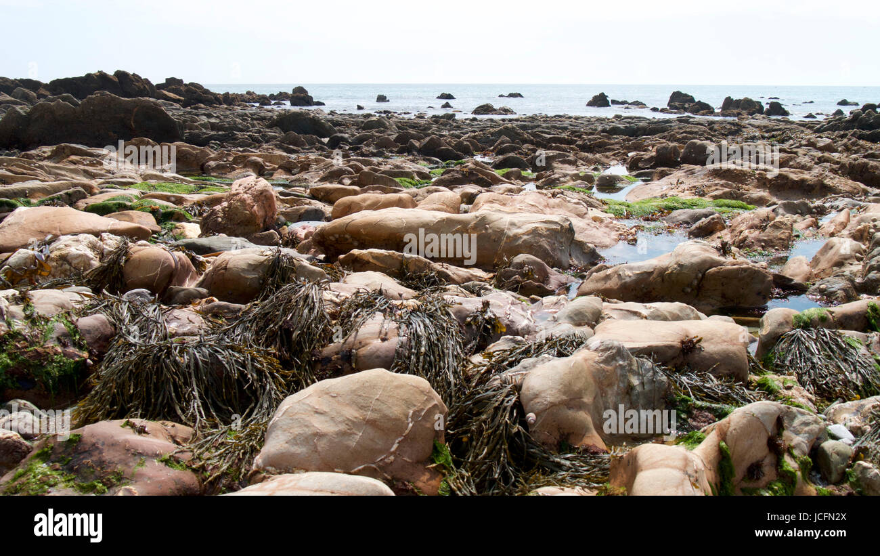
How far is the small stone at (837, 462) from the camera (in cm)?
363.5
